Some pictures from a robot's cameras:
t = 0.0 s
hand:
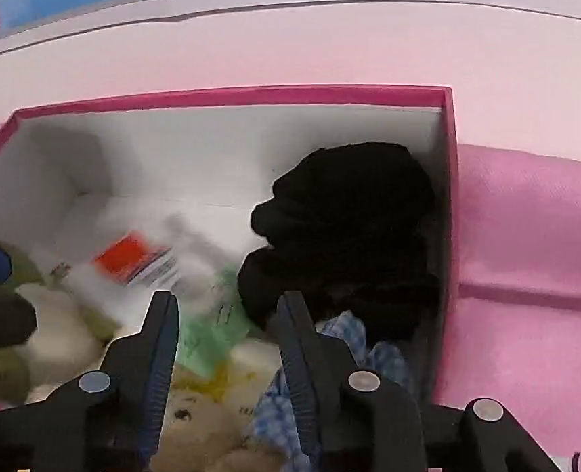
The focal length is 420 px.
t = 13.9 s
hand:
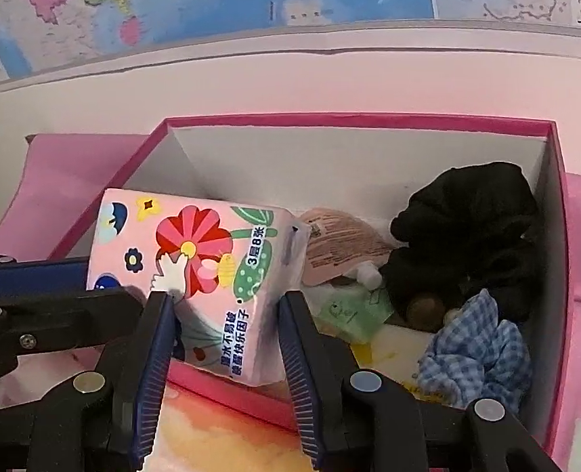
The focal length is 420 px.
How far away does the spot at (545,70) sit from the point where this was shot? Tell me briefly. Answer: That's 20.5 cm.
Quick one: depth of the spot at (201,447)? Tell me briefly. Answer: Close to 17.1 cm.
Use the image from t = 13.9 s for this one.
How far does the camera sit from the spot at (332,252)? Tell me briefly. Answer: The depth is 26.3 cm.
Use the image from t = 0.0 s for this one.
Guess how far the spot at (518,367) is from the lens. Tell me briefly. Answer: The camera is 18.4 cm from the spot at (518,367).
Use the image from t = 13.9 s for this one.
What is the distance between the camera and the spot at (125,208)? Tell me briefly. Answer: Estimated at 13.6 cm.
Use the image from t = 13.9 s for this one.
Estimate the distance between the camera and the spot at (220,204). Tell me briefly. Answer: It's 12.5 cm away.
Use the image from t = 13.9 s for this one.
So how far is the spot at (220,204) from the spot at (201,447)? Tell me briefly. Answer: Estimated: 11.8 cm.
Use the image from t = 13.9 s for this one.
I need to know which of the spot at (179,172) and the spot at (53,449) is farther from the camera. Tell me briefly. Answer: The spot at (179,172) is the more distant one.
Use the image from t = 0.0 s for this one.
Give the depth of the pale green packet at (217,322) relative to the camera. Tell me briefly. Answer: Approximately 19.9 cm.
